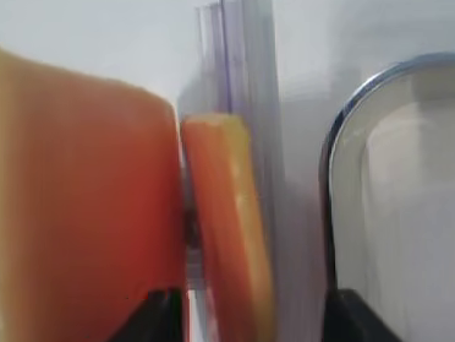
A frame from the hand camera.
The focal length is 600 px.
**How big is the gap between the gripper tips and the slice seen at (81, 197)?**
41 millimeters

